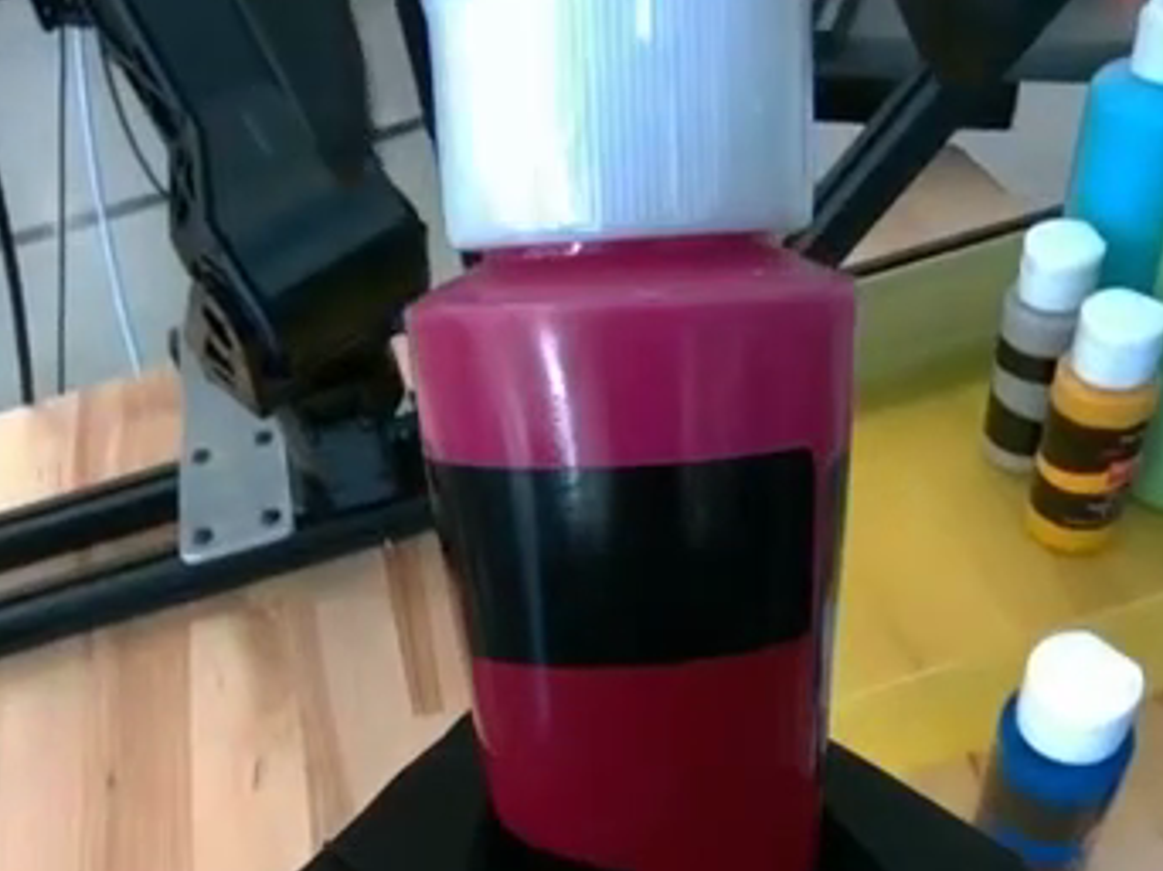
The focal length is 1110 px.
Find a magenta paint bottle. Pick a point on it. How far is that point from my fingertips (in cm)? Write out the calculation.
Where the fingertips would meet: pixel (639, 764), depth ≈ 11.0 cm
Magenta paint bottle: pixel (637, 345), depth ≈ 6.8 cm
Forward = object depth - fingertip depth = 6.8 - 11.0 = -4.2 cm
Right of the fingertips ≈ -0.4 cm
Down from the fingertips ≈ -3.3 cm
Straight-line distance = sqrt(forward^2 + right^2 + down^2) = sqrt((-4.2)^2 + (-0.4)^2 + (-3.3)^2) = 5.4 cm
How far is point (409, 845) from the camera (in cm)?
7.7
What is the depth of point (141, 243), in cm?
239.5
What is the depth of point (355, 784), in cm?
40.5
